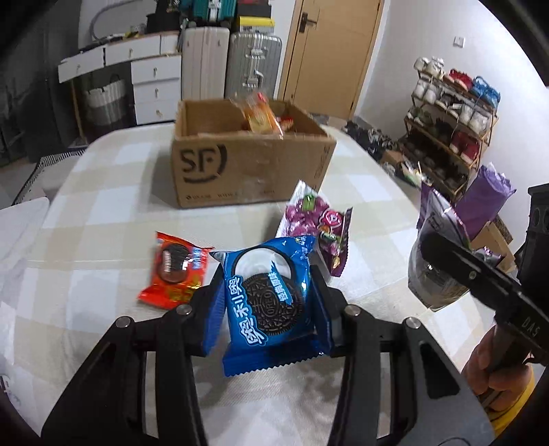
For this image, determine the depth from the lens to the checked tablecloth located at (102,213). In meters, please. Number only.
0.290
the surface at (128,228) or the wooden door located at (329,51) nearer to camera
surface at (128,228)
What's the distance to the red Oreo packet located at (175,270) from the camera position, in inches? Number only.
8.9
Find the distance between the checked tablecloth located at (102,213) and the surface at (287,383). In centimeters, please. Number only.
38.3
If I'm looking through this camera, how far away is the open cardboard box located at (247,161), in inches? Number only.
11.5
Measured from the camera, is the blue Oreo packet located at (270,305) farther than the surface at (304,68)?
Nope
